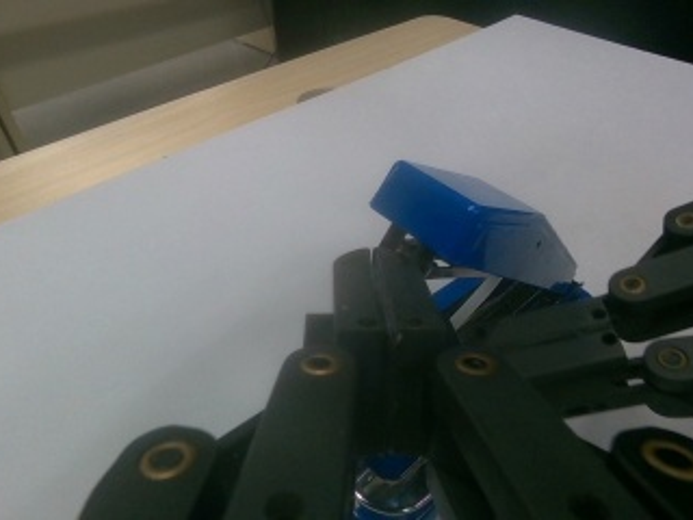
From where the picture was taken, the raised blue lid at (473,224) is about 96 mm away.
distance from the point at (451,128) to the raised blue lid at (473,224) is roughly 233 mm
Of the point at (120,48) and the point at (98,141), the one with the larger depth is the point at (120,48).
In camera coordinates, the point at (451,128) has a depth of 312 mm.
